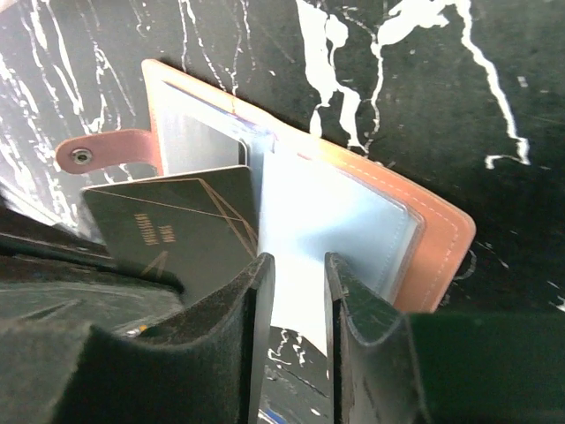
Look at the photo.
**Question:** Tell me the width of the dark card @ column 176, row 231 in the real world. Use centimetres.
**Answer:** 5.3 centimetres, roughly.

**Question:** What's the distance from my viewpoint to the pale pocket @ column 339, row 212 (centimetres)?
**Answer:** 13.5 centimetres or so.

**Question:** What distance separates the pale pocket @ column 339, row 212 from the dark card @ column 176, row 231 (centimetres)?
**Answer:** Just about 6.0 centimetres.

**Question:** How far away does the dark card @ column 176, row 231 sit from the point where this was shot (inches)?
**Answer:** About 5.5 inches.

